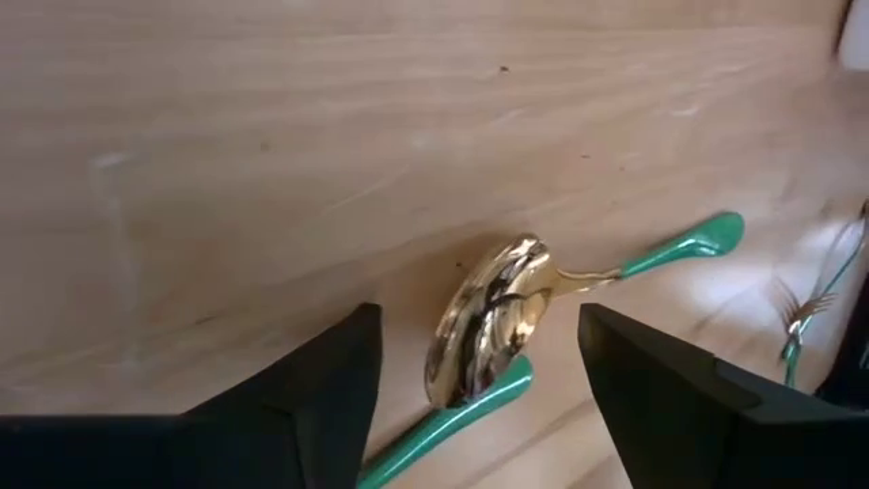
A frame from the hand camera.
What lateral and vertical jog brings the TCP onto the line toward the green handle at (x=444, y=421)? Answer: Left: 0.3 inches, down: 1.3 inches.
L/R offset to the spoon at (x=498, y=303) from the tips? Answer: Right: 0.2 inches.
